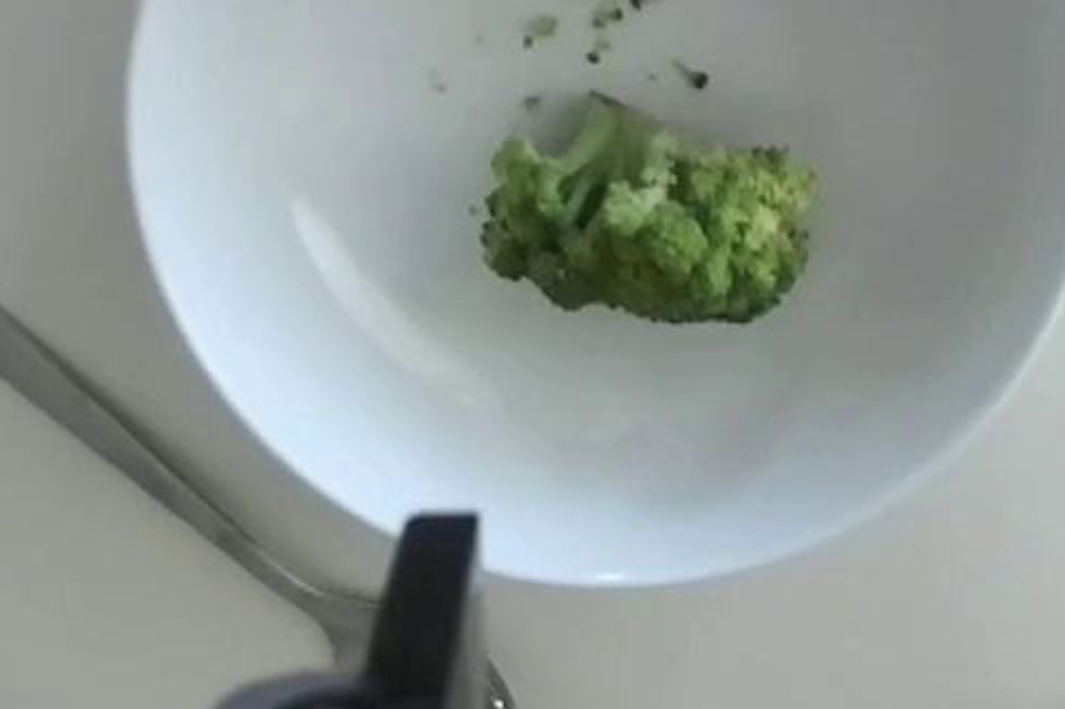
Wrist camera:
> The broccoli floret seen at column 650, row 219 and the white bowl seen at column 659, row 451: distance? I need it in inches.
2.2 inches
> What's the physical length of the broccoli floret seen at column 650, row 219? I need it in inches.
2.7 inches
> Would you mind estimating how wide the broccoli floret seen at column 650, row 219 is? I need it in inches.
1.6 inches
